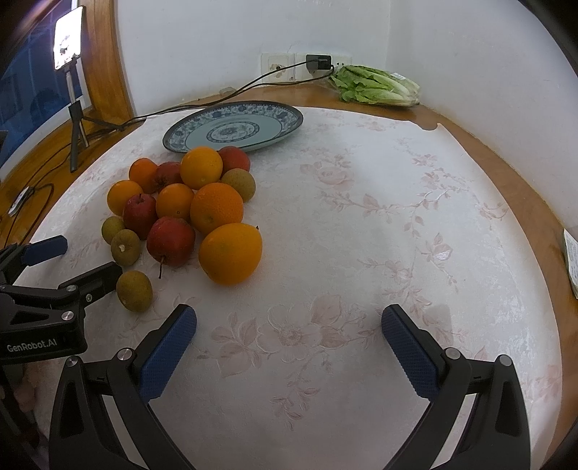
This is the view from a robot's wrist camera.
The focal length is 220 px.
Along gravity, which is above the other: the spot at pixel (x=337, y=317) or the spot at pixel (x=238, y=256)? spot at pixel (x=238, y=256)
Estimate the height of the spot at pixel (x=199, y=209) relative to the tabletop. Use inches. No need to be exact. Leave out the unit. 1
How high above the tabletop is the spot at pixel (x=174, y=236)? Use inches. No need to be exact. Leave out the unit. 1
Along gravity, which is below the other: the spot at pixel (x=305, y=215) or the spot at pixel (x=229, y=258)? spot at pixel (x=305, y=215)
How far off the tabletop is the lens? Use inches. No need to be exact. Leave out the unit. 4
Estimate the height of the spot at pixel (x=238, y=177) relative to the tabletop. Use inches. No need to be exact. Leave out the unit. 1
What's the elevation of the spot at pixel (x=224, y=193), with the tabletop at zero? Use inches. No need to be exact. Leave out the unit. 1
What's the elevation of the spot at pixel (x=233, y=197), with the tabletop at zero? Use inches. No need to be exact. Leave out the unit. 1
